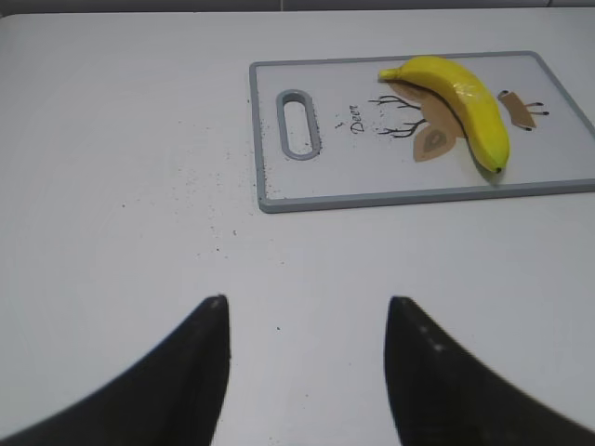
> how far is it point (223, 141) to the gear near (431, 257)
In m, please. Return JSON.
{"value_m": null}
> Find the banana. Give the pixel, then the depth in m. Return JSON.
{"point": [460, 93], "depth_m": 0.468}
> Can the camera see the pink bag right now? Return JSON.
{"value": false}
